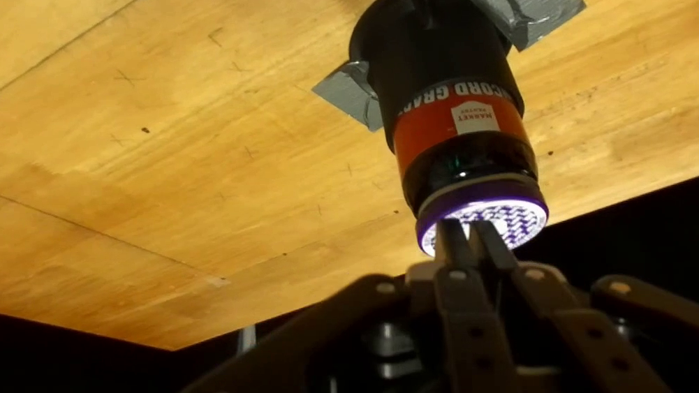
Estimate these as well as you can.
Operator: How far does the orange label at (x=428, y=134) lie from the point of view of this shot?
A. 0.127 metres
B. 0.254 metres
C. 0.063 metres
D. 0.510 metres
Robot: B. 0.254 metres
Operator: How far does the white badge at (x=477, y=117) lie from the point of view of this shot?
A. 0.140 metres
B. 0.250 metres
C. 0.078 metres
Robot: B. 0.250 metres
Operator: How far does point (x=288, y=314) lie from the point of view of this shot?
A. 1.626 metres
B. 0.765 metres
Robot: B. 0.765 metres
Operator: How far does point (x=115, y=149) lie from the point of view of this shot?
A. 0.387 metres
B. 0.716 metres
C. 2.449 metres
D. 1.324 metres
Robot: A. 0.387 metres
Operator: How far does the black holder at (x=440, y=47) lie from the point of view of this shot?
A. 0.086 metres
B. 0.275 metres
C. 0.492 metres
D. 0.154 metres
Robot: B. 0.275 metres
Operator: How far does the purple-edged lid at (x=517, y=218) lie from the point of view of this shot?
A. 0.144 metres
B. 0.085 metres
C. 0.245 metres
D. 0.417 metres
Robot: C. 0.245 metres
